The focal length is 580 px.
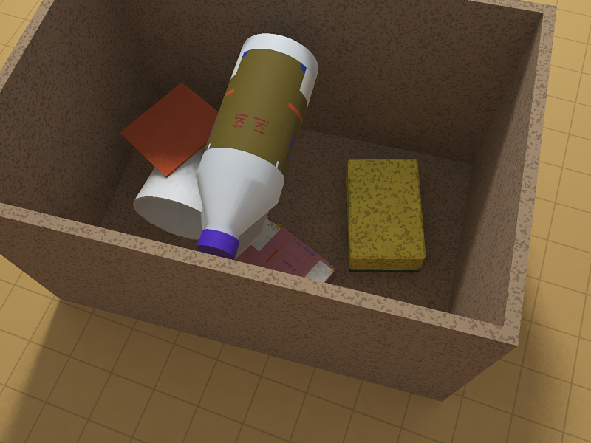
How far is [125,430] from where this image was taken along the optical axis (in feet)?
1.718

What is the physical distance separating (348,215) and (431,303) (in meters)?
0.116

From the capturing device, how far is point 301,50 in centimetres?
46.9

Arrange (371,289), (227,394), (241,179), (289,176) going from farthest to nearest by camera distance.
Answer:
(289,176) → (371,289) → (227,394) → (241,179)

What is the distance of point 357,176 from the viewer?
577 mm

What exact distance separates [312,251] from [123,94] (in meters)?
0.251

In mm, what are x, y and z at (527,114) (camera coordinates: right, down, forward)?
(160, -74, 402)

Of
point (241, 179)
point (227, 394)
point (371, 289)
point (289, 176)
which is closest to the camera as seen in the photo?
point (241, 179)

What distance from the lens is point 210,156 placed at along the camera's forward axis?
0.439 meters

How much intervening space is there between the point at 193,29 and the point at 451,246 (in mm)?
328

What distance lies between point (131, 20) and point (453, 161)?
0.358m

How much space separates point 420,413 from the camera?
1.708 feet

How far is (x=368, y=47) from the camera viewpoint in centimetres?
50.8

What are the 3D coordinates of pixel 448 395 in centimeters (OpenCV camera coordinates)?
(13.0, 14.7, 49.3)

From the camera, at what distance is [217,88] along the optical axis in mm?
624

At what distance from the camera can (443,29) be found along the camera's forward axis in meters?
0.466

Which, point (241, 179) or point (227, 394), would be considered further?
point (227, 394)

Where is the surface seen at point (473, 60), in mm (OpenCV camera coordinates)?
(149, -135, 488)

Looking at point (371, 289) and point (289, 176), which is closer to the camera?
point (371, 289)

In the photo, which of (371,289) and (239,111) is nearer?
(239,111)

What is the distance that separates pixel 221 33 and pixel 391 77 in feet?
0.533

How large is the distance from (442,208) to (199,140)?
0.256 metres

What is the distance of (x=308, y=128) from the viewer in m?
0.647
